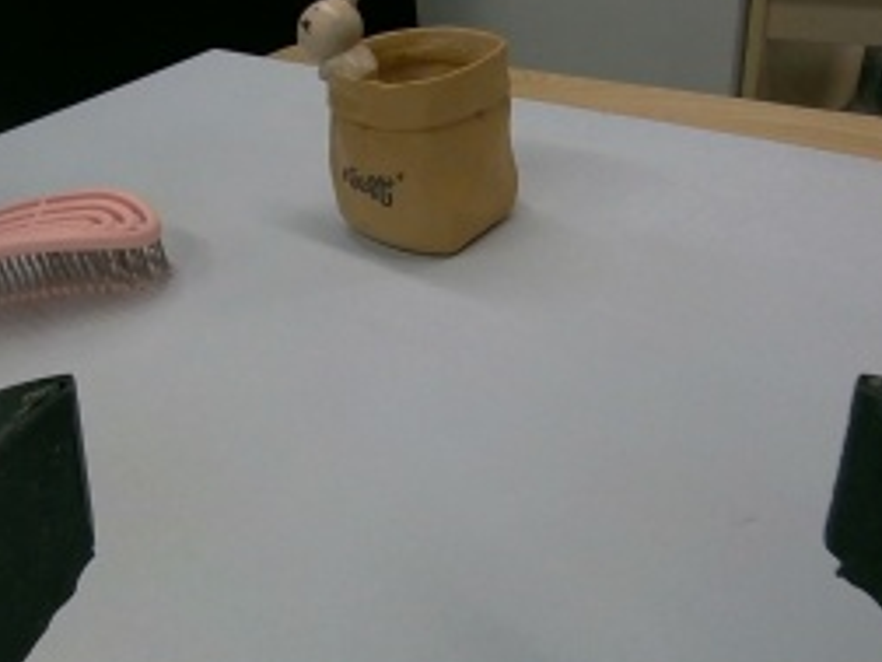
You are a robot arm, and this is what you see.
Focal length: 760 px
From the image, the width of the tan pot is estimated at 7.5 cm.
